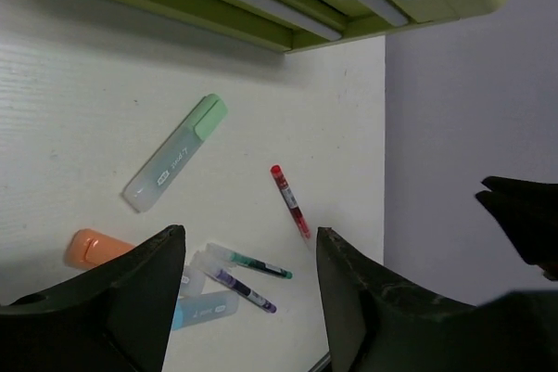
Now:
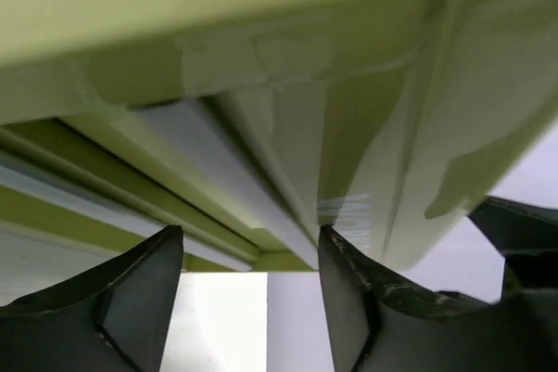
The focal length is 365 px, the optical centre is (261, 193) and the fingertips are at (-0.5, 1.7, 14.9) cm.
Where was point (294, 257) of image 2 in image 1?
[379, 19]
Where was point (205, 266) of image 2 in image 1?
[308, 40]
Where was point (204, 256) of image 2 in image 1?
[305, 27]
